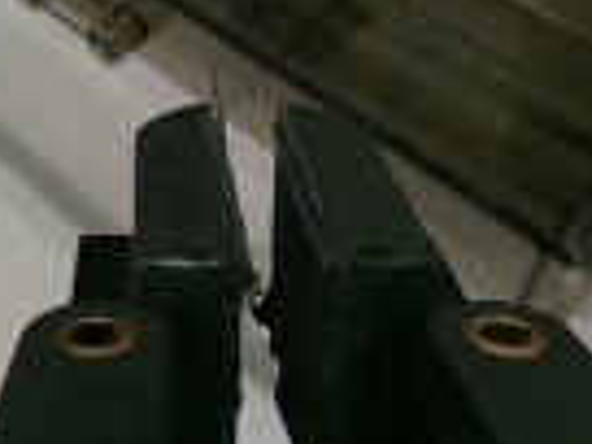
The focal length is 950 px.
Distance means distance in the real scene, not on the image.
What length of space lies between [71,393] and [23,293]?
0.652 feet

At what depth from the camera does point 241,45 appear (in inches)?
6.82

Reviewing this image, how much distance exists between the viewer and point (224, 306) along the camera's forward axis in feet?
0.258

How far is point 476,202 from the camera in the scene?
0.157m

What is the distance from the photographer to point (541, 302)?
16.7 centimetres

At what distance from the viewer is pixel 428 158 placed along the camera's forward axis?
16.0 cm

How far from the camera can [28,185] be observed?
27.3 centimetres

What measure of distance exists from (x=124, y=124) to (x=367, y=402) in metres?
0.218

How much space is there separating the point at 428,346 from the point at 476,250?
9.6 cm

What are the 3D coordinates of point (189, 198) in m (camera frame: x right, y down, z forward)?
(-0.010, -0.002, 0.087)

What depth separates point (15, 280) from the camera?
10.06 inches

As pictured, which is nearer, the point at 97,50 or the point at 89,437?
the point at 89,437

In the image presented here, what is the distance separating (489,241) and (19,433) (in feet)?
0.373

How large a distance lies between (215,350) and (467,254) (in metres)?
0.098

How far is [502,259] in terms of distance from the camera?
0.163m

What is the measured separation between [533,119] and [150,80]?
0.117 metres

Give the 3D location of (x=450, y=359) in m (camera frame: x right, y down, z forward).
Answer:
(0.011, 0.010, 0.070)

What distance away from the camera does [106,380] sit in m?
0.065

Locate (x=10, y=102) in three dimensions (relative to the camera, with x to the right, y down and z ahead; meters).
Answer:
(-0.090, -0.038, 0.289)
